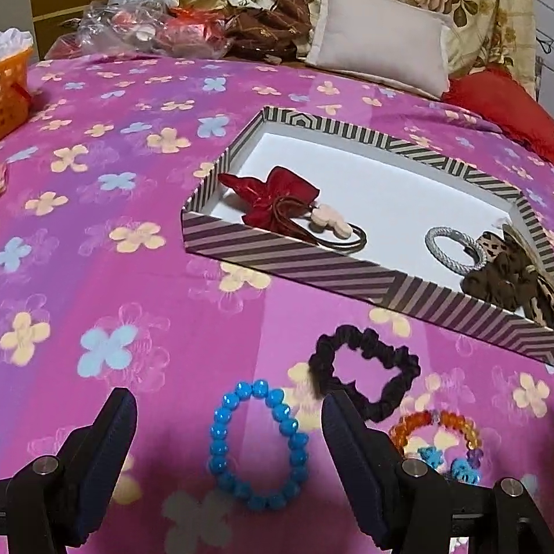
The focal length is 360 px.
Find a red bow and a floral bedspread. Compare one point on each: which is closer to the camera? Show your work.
Red bow: pixel (285, 184), depth: about 28.0 cm
Floral bedspread: pixel (72, 291), depth: about 23.3 cm
Comparison: 23.3 < 28.0
Closer to the camera: floral bedspread
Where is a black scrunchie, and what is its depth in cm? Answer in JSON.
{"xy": [349, 336], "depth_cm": 20.7}
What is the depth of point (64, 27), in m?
0.716
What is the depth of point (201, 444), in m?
0.175
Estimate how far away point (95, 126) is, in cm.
40.3
